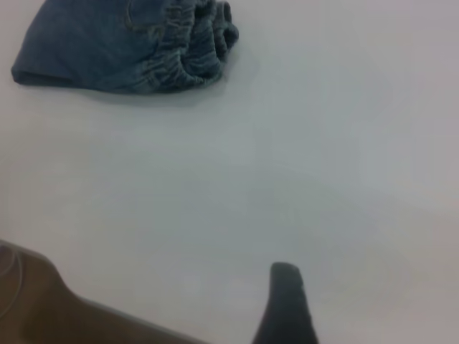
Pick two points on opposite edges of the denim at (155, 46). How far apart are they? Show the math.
Real size ≈ 25.6 cm
Opposite edges: (22, 46), (232, 46)
Size in the image = 232 - 22 = 210 px
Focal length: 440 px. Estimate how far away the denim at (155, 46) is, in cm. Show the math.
Distance from the camera = focal length × real size / size in the image = 440 × 25.6 / 210 = 53.6 cm
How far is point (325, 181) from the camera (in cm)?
46.7
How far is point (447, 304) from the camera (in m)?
0.396
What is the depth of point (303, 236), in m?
0.433
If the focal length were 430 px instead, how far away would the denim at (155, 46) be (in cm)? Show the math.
Distance from the camera = focal length × real size / size in the image = 430 × 25.6 / 210 = 52.4 cm
